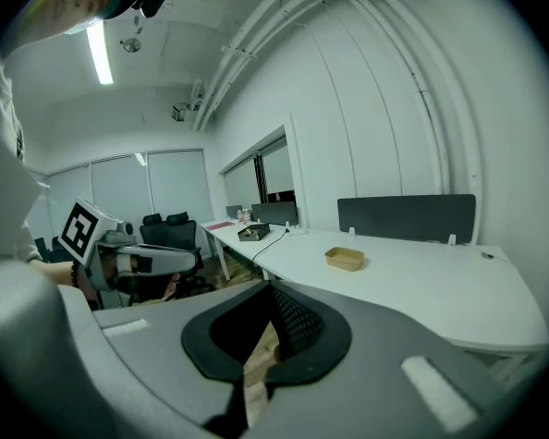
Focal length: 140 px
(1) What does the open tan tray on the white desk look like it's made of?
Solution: It looks like it's made of cardboard or stiff paper.
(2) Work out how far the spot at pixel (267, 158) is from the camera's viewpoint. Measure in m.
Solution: 1.83
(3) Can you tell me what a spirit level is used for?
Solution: A spirit level is used to check whether a surface is exactly horizontal or vertical.
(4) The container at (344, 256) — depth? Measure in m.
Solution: 0.65
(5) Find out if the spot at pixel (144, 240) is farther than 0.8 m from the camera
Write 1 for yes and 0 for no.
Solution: 1
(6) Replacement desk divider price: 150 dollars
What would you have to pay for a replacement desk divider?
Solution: A replacement desk divider costs 150 dollars.
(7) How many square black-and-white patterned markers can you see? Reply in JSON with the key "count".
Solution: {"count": 1}
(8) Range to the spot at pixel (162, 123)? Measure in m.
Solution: 2.05
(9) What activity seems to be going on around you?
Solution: Using grippers at a desk
